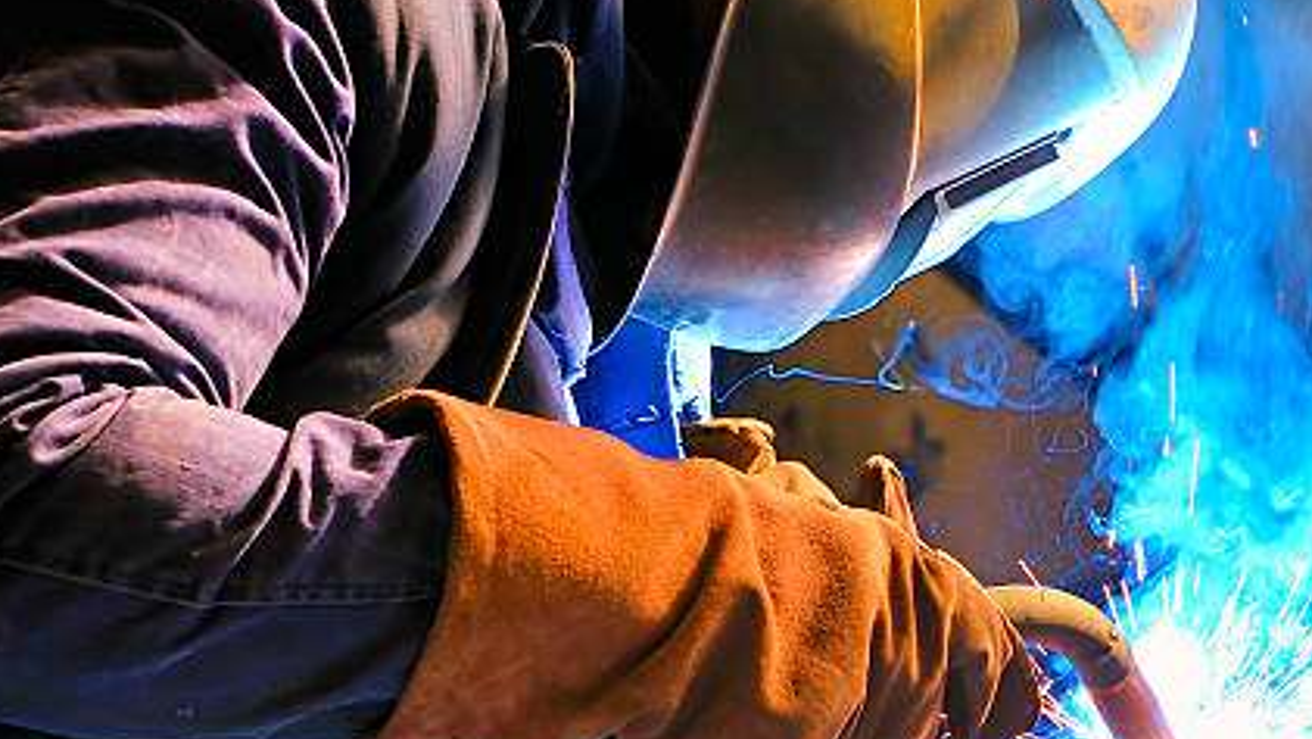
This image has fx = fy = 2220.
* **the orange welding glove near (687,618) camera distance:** 0.958 m
